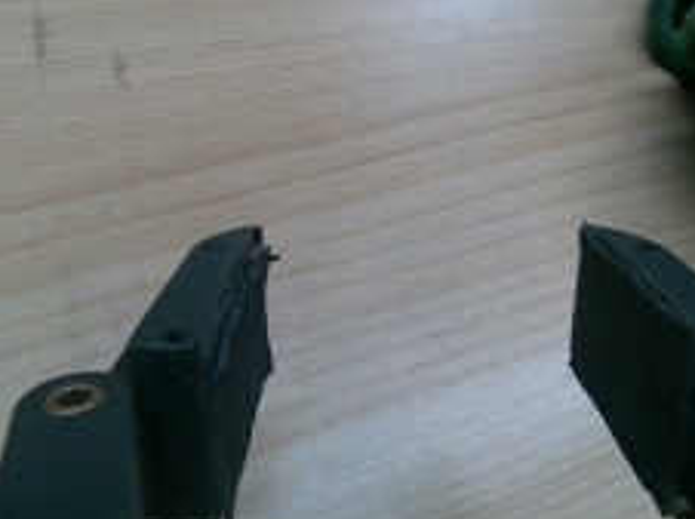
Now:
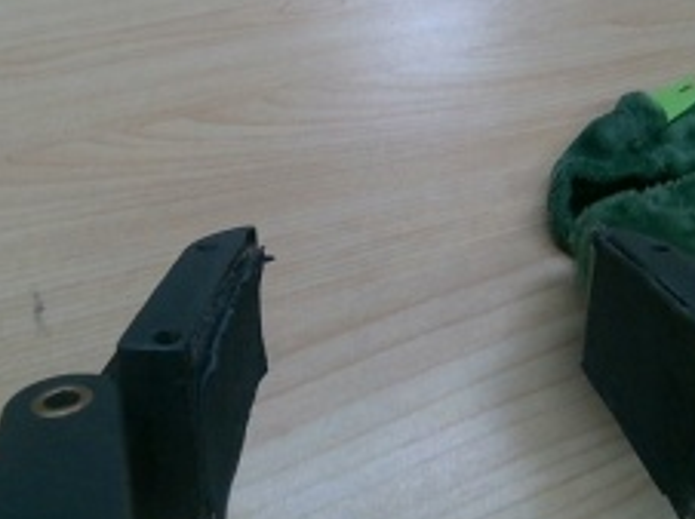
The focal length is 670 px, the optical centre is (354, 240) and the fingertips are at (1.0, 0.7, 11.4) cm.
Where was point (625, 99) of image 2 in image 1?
out of view
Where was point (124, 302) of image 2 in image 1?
[207, 69]
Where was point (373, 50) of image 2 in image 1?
out of view
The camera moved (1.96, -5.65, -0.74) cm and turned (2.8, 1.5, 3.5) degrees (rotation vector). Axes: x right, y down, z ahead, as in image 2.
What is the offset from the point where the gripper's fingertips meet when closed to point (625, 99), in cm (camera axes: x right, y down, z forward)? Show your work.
In image 1: out of view, so can't triangulate
Depth ≈ 24.8 cm
Right of the camera = (x − centre x) × depth ÷ focal length = (625 − 354) × 24.8 ÷ 670 = 10.0 cm
Down from the camera = (y − centre y) × depth ÷ focal length = (99 − 240) × 24.8 ÷ 670 = -5.2 cm
From the fingertips = (right, down, depth) − fingertips = (10.0, -5.2, 24.8) − (1.0, 0.7, 11.4) = (9.0, -5.9, 13.4) cm
Between the fingers? no
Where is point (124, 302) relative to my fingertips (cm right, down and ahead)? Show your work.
In image 1: (207, 69)
Lens distortion: small
Corrected for the turn = (207, 69) rotated by (-2.8, -1.5, -3.5) degrees = (181, 112)
Shift in y = 112 − 302 = -190 px
Pixels from centre = 112 − 240 = -128 px
Depth = (focal length × move down − pixels from centre × move ahead) ÷ shift = (670 × (-5.65) − (-128) × (-0.74)) ÷ (-190) = (-3785.5 − 94.72) ÷ (-190) = -3880.22 ÷ (-190) = 20.4 cm
Right of the camera = (x − centre x) × depth ÷ focal length = (124 − 354) × 20.4 ÷ 670 = -7.0 cm
Down from the camera = (y − centre y) × depth ÷ focal length = (302 − 240) × 20.4 ÷ 670 = 1.9 cm
From the fingertips = (right, down, depth) − fingertips = (-7.0, 1.9, 20.4) − (1.0, 0.7, 11.4) = (-8.0, 1.2, 9.0) cm
Between the fingers? no
